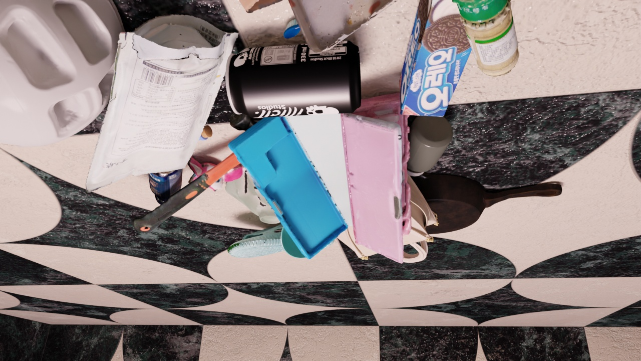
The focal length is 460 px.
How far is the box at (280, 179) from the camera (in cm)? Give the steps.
Opposite edges: (252, 126), (329, 244)
Physical size across the line of sight ~ 21.4 cm
Apparent size = sqrt((329 - 252)**2 + (244 - 126)**2) = 141 px
Depth = focal length * physical size / apparent size = 460 * 21.4 / 141 = 69.8 cm
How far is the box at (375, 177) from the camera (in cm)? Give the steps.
Opposite edges: (378, 95), (395, 260)
Physical size across the line of sight ~ 22.8 cm
Apparent size = sqrt((395 - 378)**2 + (260 - 95)**2) = 166 px
Depth = focal length * physical size / apparent size = 460 * 22.8 / 166 = 63.2 cm
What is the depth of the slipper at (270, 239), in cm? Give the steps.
Opposite edges: (227, 249), (299, 249)
Physical size across the line of sight ~ 16.8 cm
Apparent size = 299 - 227 = 72 px
Depth = focal length * physical size / apparent size = 460 * 16.8 / 72 = 107.3 cm
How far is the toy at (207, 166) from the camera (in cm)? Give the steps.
Opposite edges: (188, 162), (244, 173)
Physical size across the line of sight ~ 10.1 cm
Apparent size = sqrt((244 - 188)**2 + (173 - 162)**2) = 57 px
Depth = focal length * physical size / apparent size = 460 * 10.1 / 57 = 81.5 cm
